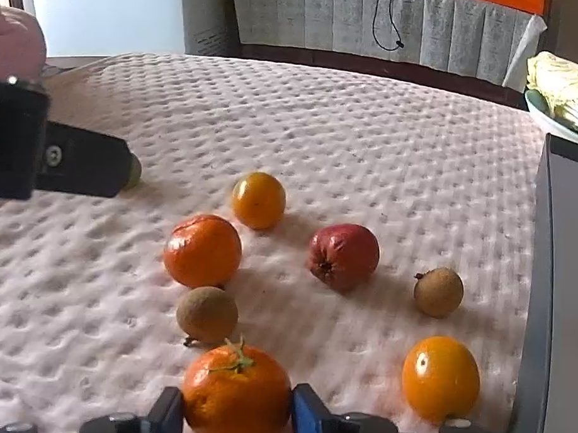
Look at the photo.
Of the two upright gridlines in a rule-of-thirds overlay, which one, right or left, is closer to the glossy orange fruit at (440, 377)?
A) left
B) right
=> B) right
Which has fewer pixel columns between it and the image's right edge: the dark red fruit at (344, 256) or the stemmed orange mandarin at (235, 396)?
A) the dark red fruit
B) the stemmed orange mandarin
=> A) the dark red fruit
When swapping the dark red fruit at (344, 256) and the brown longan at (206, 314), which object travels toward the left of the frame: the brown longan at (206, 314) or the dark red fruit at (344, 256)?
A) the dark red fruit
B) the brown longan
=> A) the dark red fruit
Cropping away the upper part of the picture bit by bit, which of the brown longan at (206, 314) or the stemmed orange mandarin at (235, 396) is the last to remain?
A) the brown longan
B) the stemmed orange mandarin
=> B) the stemmed orange mandarin
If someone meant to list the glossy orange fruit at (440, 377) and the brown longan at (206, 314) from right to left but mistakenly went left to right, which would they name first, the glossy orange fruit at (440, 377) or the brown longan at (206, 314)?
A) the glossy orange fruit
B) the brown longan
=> B) the brown longan
